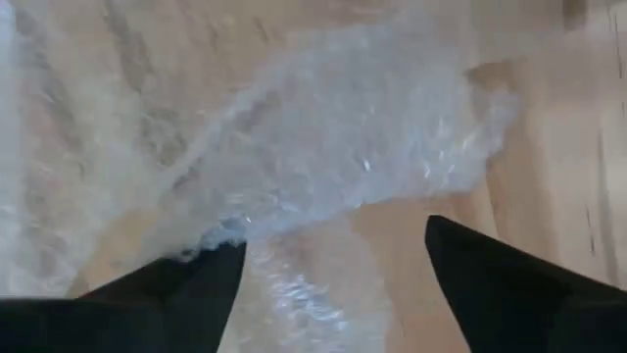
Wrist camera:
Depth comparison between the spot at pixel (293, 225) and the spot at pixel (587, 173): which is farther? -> the spot at pixel (587, 173)
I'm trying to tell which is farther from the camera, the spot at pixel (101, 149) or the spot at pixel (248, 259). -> the spot at pixel (248, 259)
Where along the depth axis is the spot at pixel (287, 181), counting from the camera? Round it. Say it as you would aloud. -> sixteen centimetres
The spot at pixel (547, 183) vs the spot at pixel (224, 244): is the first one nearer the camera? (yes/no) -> no
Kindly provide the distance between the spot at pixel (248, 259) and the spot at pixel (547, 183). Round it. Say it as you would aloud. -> eighteen centimetres
